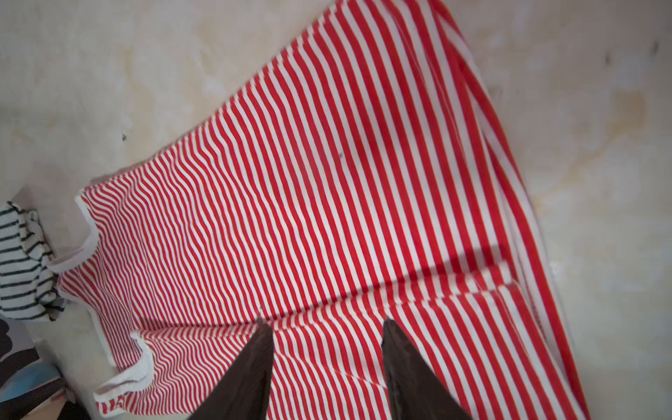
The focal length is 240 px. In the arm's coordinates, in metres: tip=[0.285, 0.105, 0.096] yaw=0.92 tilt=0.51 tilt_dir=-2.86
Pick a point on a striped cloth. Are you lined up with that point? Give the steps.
Striped cloth: at (337, 207)
Where the gripper would land: (373, 253)
Error right in the picture ≈ -0.027 m
Error up in the picture ≈ 0.031 m
Picture right, in the arm's axes = (cos(yaw), sin(yaw)) = (cos(0.92), sin(0.92)) = (0.606, 0.796)
Picture up, in the arm's axes = (-sin(yaw), cos(yaw)) = (-0.796, 0.606)
Move = error right × picture right + error up × picture up = -0.027 × (0.606, 0.796) + 0.031 × (-0.796, 0.606) = (-0.041, -0.003) m
Target = tip + move = (0.285, 0.105) + (-0.041, -0.003) = (0.244, 0.102) m
Distance to move = √((-0.041)² + (-0.003)²) = 0.041 m
Lined up (within 0.02 m)? 0.041 ≥ 0.02, so no
